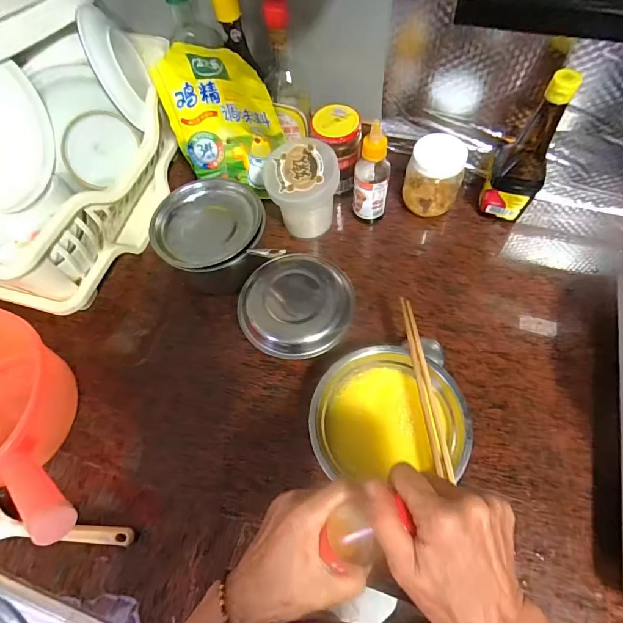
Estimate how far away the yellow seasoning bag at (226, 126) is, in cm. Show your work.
Endpoints: (200, 45), (259, 193)
Physical span ≈ 23.1 cm
Span in pixels = sqrt((259 - 200)^2 + (193 - 45)^2) = 159 px
Focal length ≈ 400 px
Distance from the camera = focal length * physical span / span in pixels = 400 * 23.1 / 159 = 58.1 cm
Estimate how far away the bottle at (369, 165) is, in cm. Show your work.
Endpoints: (377, 121), (367, 221)
Physical span ≈ 14.3 cm
Span in pixels = sqrt((377 - 367)^2 + (221 - 121)^2) = 100 px
Distance from the camera = focal length * physical span / span in pixels = 400 * 14.3 / 100 = 57.2 cm
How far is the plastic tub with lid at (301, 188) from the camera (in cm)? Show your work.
Endpoints: (301, 138), (301, 239)
Physical span ≈ 14.8 cm
Span in pixels = 239 - 138 = 101 px
Distance from the camera = focal length * physical span / span in pixels = 400 * 14.8 / 101 = 58.6 cm
